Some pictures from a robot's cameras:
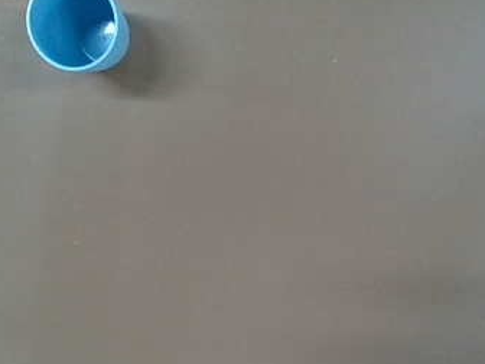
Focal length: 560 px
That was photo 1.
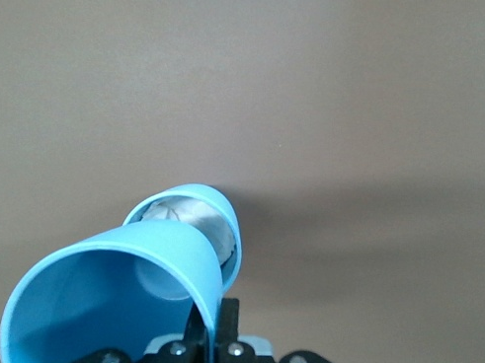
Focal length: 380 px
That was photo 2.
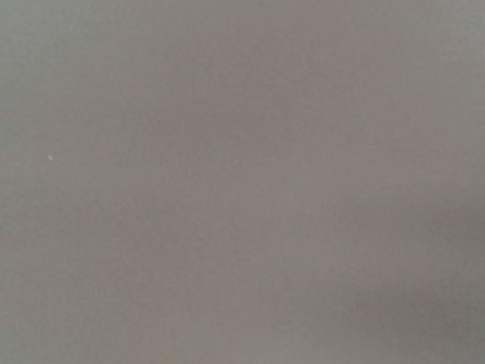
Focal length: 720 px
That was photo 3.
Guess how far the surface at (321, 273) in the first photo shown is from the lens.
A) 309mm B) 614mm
B) 614mm
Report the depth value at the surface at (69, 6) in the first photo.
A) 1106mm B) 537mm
B) 537mm
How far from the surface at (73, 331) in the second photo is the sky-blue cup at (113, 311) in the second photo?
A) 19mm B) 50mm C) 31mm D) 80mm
C) 31mm
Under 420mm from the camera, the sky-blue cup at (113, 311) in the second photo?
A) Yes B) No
A) Yes
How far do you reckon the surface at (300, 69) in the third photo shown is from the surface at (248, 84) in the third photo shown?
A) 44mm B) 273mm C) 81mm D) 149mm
A) 44mm
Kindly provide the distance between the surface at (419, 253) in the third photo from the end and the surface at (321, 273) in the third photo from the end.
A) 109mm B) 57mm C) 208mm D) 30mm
A) 109mm
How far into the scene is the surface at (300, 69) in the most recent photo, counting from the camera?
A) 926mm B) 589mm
B) 589mm
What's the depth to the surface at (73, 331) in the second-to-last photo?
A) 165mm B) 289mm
A) 165mm
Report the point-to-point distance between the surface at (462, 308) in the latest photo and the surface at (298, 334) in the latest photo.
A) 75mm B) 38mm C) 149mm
C) 149mm
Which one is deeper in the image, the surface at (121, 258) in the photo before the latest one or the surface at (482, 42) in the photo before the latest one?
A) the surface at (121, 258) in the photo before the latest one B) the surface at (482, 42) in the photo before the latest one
B) the surface at (482, 42) in the photo before the latest one
